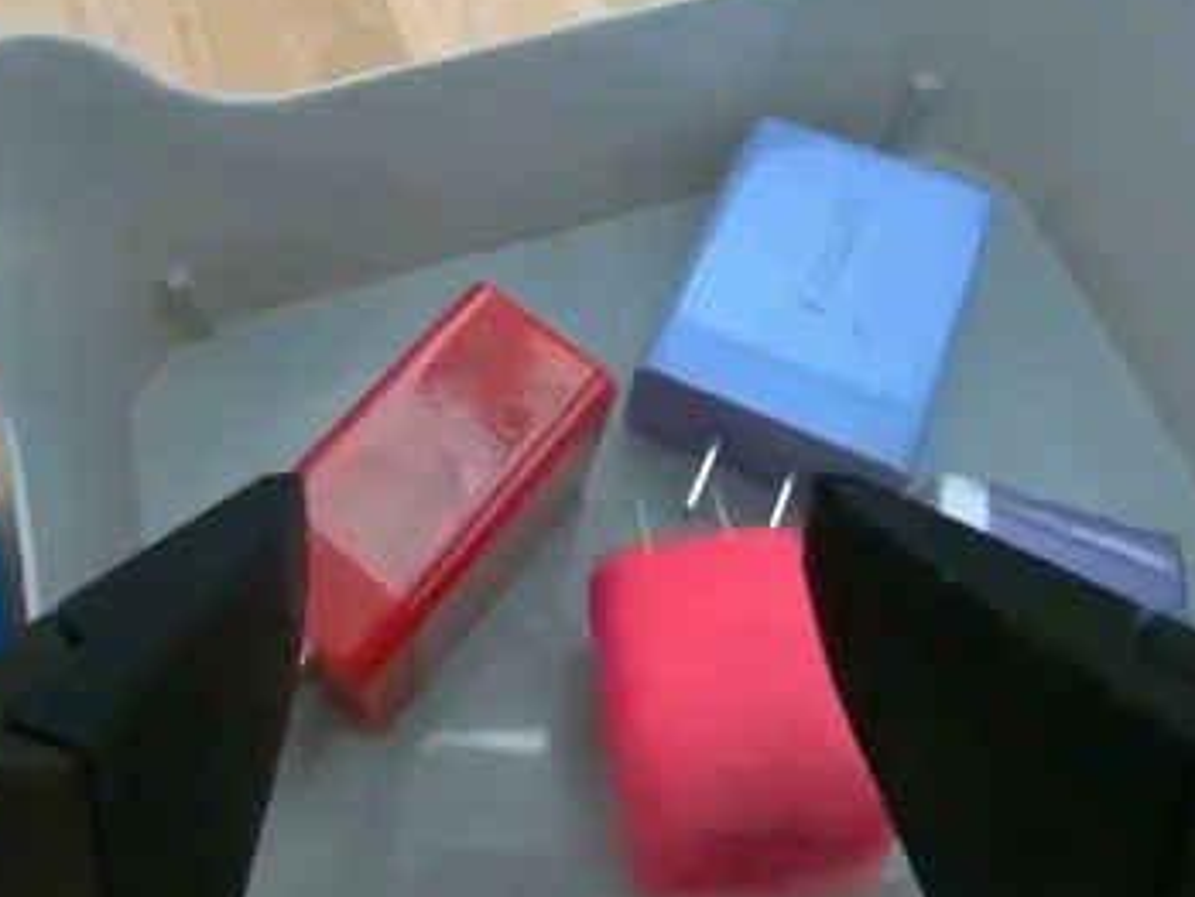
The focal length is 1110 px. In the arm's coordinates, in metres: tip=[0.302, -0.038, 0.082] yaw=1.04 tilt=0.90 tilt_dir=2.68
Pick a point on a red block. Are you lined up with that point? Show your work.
Red block: pixel (443, 494)
Spot straight below the gripper: (550, 697)
Error right in the image ≈ -0.014 m
Error up in the image ≈ 0.017 m
Image right, in the arm's axes = (cos(yaw), sin(yaw)) = (cos(1.04), sin(1.04)) = (0.506, 0.862)
Image up, in the arm's axes = (-sin(yaw), cos(yaw)) = (-0.862, 0.506)
Move = error right · image right + error up · image up = -0.014 · (0.506, 0.862) + 0.017 · (-0.862, 0.506) = (-0.022, -0.003) m
Target = tip + move = (0.302, -0.038) + (-0.022, -0.003) = (0.280, -0.041) m
Distance to move = √((-0.022)² + (-0.003)²) = 0.022 m
Lined up (within 0.02 m)? 0.022 ≥ 0.02, so no
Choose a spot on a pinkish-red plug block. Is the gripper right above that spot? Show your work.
Pinkish-red plug block: pixel (720, 713)
Spot straight below the gripper: (550, 697)
Error right in the image ≈ 0.021 m
Error up in the image ≈ -0.010 m
Image right, in the arm's axes = (cos(yaw), sin(yaw)) = (cos(1.04), sin(1.04)) = (0.506, 0.862)
Image up, in the arm's axes = (-sin(yaw), cos(yaw)) = (-0.862, 0.506)
Move = error right · image right + error up · image up = 0.021 · (0.506, 0.862) + (-0.010) · (-0.862, 0.506) = (0.019, 0.013) m
Target = tip + move = (0.302, -0.038) + (0.019, 0.013) = (0.321, -0.025) m
Distance to move = √(0.019² + 0.013²) = 0.023 m
Lined up (within 0.02 m)? 0.023 ≥ 0.02, so no
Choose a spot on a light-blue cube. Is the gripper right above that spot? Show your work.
Light-blue cube: pixel (823, 306)
Spot straight below the gripper: (550, 697)
Error right in the image ≈ 0.046 m
Error up in the image ≈ 0.055 m
Image right, in the arm's axes = (cos(yaw), sin(yaw)) = (cos(1.04), sin(1.04)) = (0.506, 0.862)
Image up, in the arm's axes = (-sin(yaw), cos(yaw)) = (-0.862, 0.506)
Move = error right · image right + error up · image up = 0.046 · (0.506, 0.862) + 0.055 · (-0.862, 0.506) = (-0.024, 0.067) m
Target = tip + move = (0.302, -0.038) + (-0.024, 0.067) = (0.278, 0.029) m
Distance to move = √((-0.024)² + 0.067²) = 0.071 m
Lined up (within 0.02 m)? 0.071 ≥ 0.02, so no
